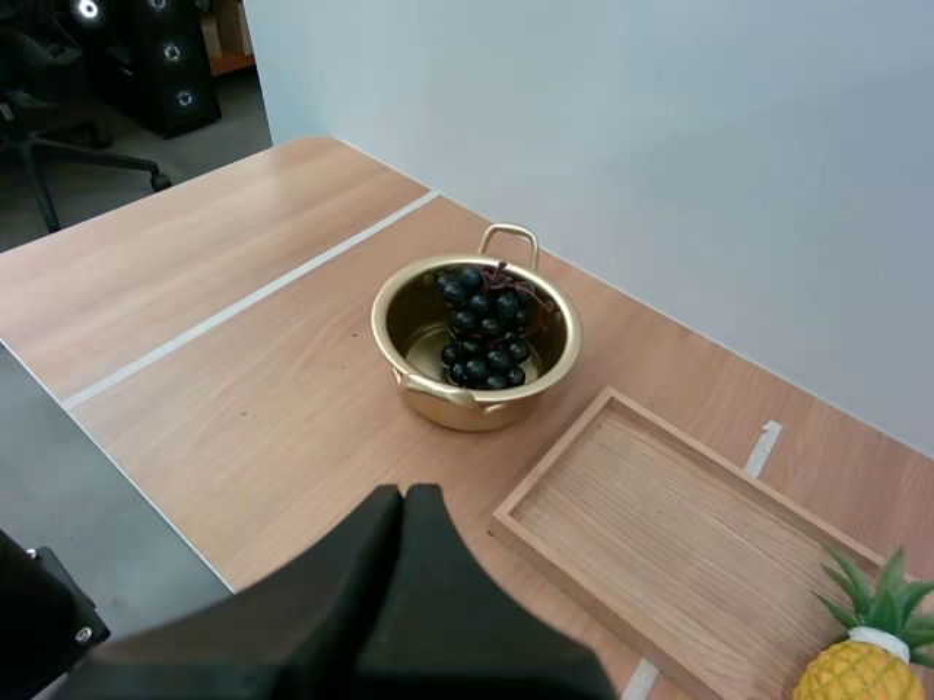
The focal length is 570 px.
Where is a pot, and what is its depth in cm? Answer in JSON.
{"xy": [415, 318], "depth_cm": 50.4}
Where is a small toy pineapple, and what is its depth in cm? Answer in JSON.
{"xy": [870, 662], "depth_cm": 30.5}
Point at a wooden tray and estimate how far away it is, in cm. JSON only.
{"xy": [685, 541], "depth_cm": 40.3}
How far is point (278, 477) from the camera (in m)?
0.416
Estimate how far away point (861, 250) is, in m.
0.433
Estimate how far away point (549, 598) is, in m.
0.374
